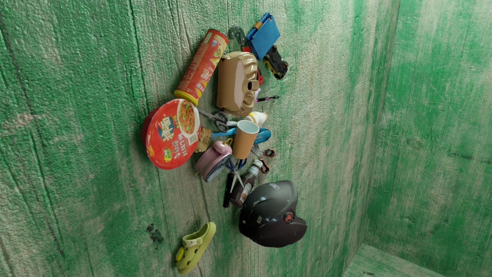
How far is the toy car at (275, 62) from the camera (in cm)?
130.6
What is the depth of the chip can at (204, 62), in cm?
98.4
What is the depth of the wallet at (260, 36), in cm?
121.0
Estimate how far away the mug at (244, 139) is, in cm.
123.0
